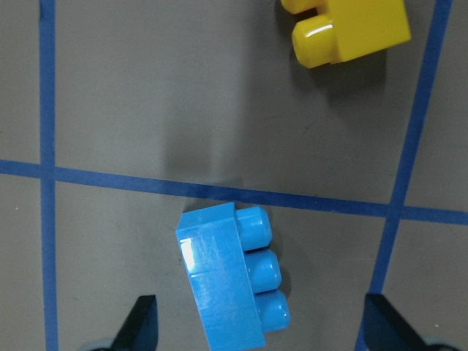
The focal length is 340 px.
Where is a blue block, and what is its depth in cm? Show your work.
Location: (235, 281)
Opposite edges: (192, 287), (278, 266)
Span in pixels = √((278 - 192)² + (287 - 266)²) = 89 px
Real span ≈ 5.6 cm
Depth = focal length × real span / span in pixels = 340 × 5.6 / 89 = 21.4 cm
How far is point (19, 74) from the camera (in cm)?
20.6
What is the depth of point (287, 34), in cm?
20.3
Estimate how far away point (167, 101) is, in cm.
21.2
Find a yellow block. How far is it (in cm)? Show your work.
Location: (349, 29)
Opposite edges: (292, 34), (405, 12)
Span in pixels = √((405 - 292)² + (34 - 12)²) = 115 px
Real span ≈ 5.8 cm
Depth = focal length × real span / span in pixels = 340 × 5.8 / 115 = 17.1 cm
